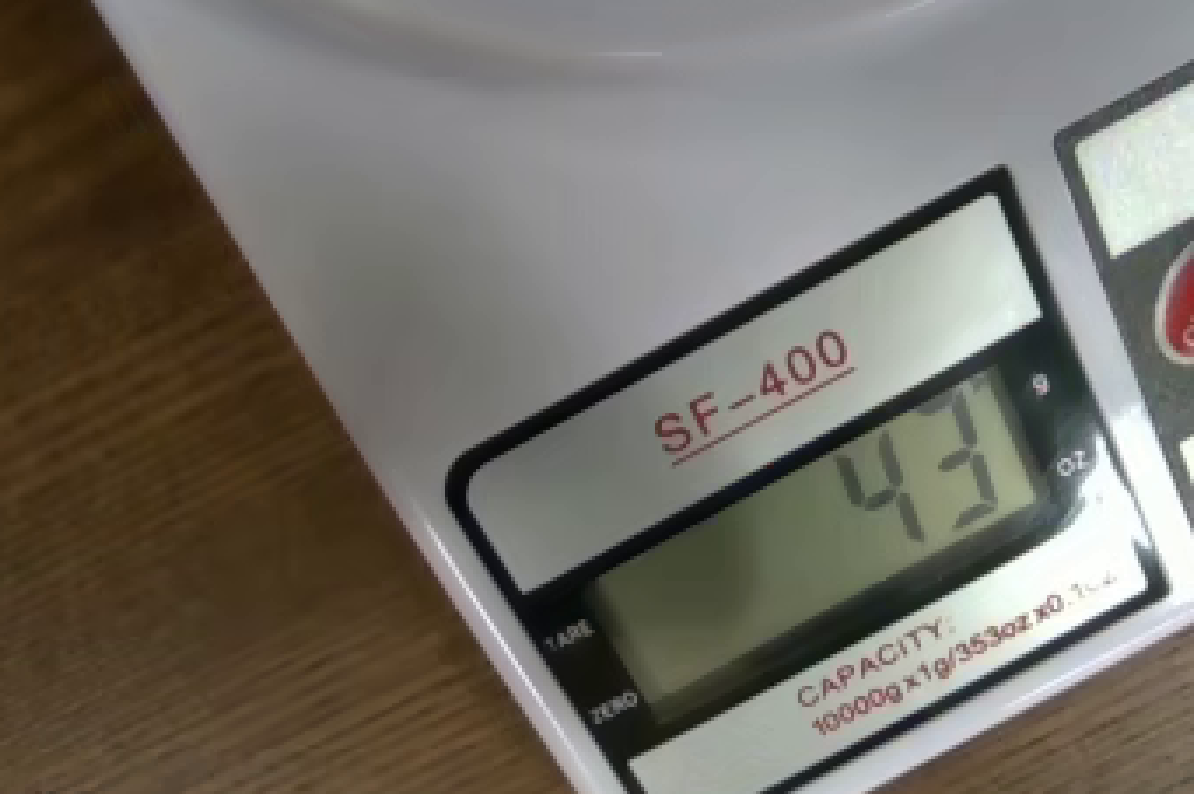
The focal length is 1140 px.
Operator: Please tell me how long the display is.
Robot: ~5.1 centimetres
Operator: the depth at the display?
Robot: ~12.8 centimetres
Operator: Tell me the distance between the camera and the scale.
Robot: ~11.9 centimetres
